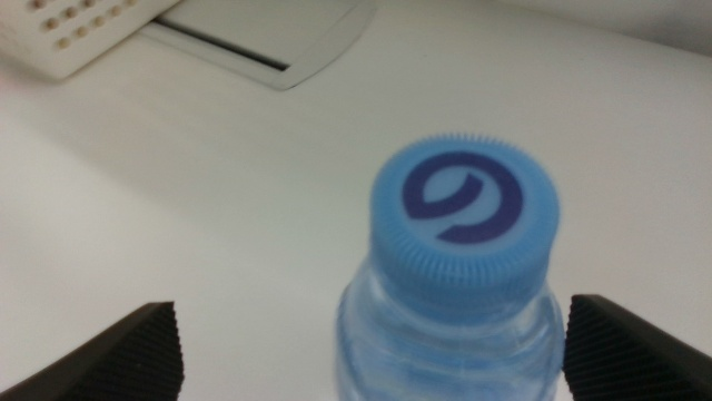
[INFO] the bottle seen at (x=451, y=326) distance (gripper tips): 0.122 meters
